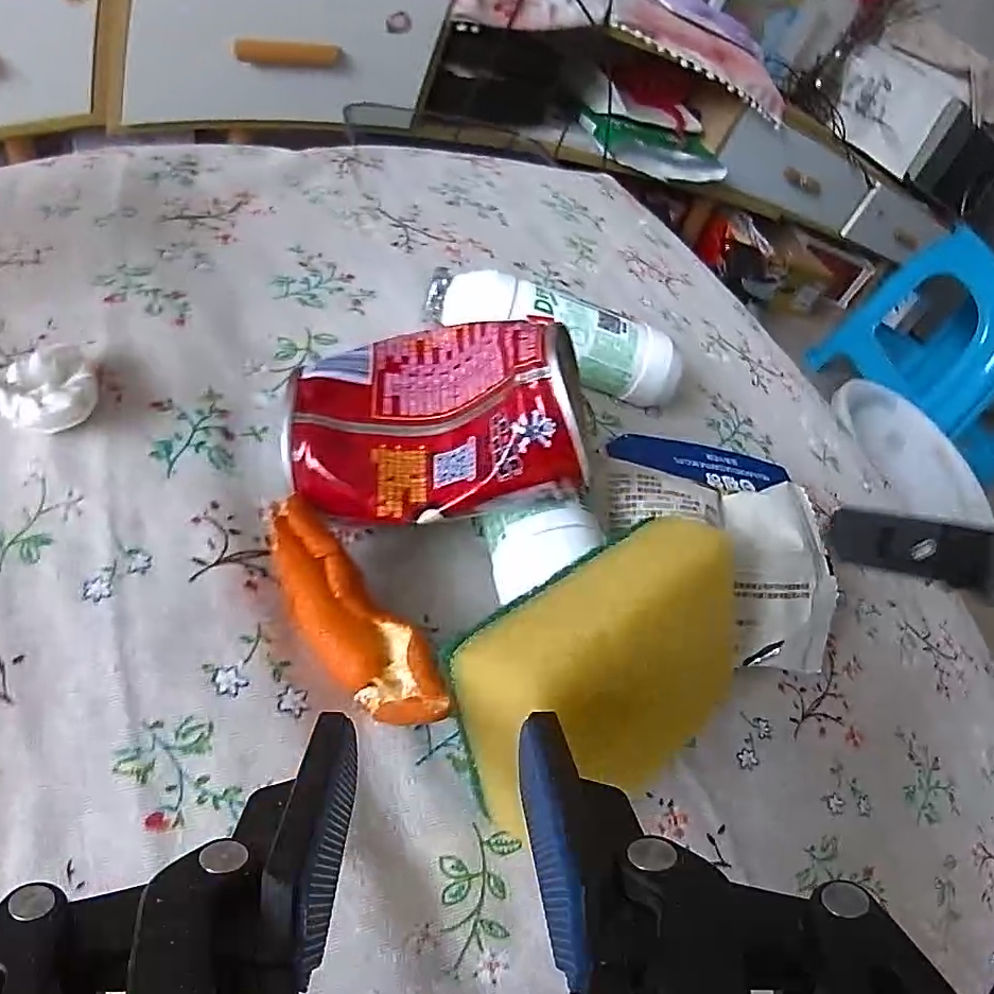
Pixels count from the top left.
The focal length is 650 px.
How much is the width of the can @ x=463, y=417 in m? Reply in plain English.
Somewhere near 0.082 metres.
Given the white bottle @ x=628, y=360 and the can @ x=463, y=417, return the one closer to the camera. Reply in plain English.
Closer: the can
